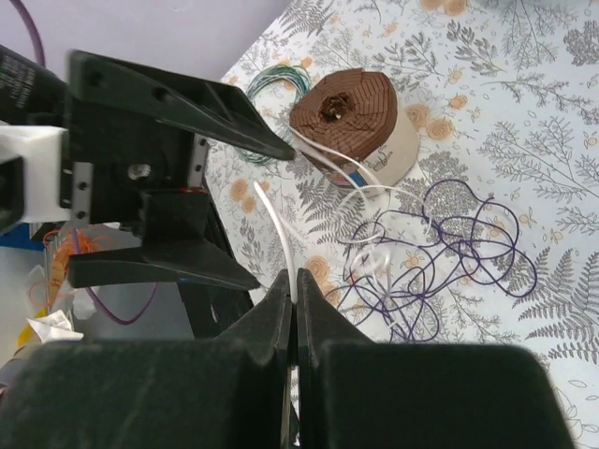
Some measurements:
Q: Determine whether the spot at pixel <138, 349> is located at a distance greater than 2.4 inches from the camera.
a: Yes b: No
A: b
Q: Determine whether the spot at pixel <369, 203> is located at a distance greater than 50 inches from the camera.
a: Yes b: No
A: b
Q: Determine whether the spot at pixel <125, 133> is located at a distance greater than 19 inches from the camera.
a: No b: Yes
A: a
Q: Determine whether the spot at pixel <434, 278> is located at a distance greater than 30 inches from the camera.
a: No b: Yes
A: a
